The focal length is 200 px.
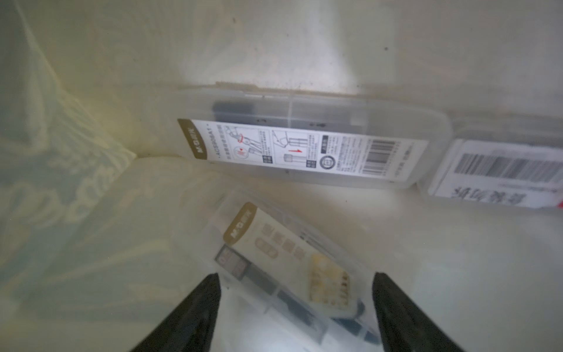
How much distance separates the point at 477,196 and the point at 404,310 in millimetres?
82

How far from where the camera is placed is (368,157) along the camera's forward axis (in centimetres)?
11.5

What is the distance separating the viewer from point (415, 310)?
68 millimetres

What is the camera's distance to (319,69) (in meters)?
0.10

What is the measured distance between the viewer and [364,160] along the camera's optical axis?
0.377 ft

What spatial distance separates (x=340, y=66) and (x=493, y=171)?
0.320 feet

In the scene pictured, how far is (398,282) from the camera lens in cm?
11.1

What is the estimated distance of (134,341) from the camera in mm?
121

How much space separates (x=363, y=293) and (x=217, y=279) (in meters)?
0.08

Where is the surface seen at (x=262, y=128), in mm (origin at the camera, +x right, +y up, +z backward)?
(-14, 24, -115)

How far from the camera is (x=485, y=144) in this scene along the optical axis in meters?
0.11

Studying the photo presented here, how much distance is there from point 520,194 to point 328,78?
4.61 inches

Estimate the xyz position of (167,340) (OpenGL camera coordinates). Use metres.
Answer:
(-0.037, -0.049, -0.061)

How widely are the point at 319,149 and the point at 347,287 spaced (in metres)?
0.07

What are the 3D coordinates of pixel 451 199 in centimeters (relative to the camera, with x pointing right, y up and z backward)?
(9.2, -1.4, -11.1)

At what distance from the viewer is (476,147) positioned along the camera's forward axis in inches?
4.21

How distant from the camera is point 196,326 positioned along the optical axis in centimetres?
7.7
